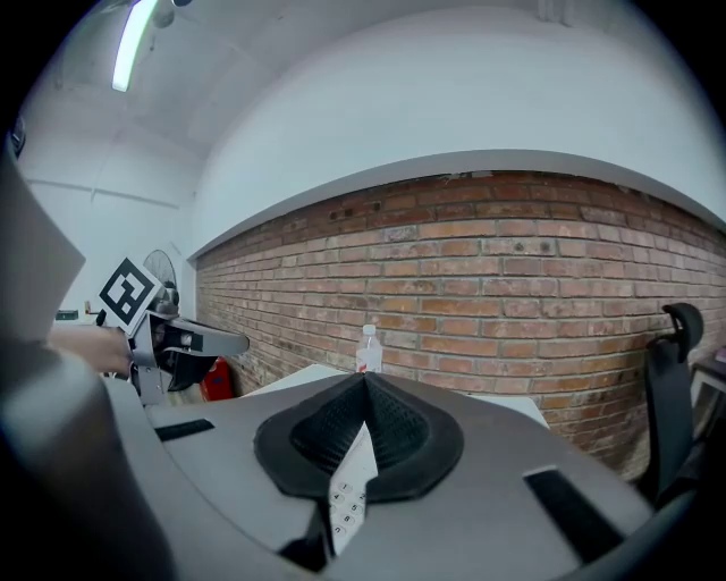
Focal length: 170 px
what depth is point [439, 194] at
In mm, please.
About 494 mm
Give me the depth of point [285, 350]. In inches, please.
About 31.9 in
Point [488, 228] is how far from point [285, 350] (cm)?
About 99.4 cm
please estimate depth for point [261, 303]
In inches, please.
About 35.8 in
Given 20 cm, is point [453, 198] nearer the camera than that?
No
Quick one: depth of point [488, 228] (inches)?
About 16.9 in
